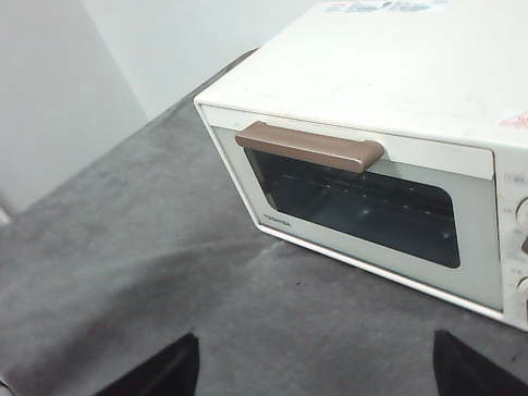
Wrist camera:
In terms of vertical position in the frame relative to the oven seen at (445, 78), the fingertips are further down.
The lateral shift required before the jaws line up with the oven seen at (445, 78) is 96 mm right.
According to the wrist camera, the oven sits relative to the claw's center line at 45 mm up.
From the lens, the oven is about 358 mm away.
